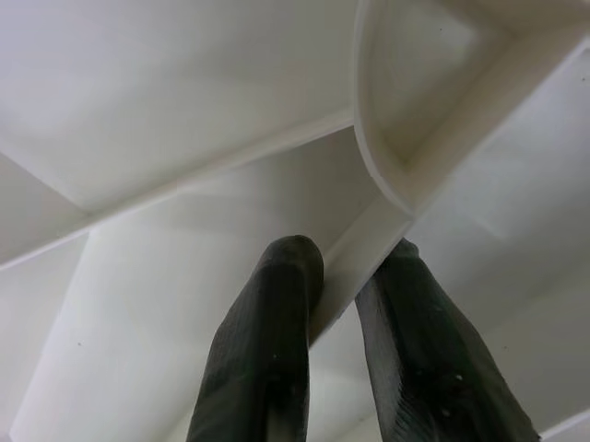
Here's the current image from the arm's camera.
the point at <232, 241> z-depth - 5 in
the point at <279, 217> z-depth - 5 in
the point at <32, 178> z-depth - 6 in
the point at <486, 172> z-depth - 4 in
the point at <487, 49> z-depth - 4 in
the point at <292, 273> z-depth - 3 in
